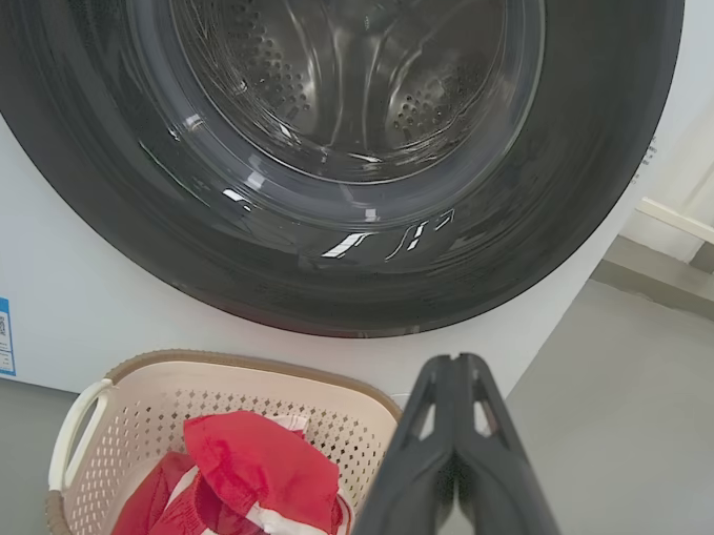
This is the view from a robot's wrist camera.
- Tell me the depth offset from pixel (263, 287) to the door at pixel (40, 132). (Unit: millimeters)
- Around -62 millimeters, I think.
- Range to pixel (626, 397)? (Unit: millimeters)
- 892 millimeters or so.
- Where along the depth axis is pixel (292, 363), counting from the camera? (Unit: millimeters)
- 564 millimeters or so.
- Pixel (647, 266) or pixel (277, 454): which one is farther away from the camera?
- Pixel (647, 266) is the more distant one.
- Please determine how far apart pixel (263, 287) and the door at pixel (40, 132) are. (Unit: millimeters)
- It's about 189 millimeters.
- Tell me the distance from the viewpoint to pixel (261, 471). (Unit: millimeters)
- Estimated at 462 millimeters.
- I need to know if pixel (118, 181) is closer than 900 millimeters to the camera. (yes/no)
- Yes.
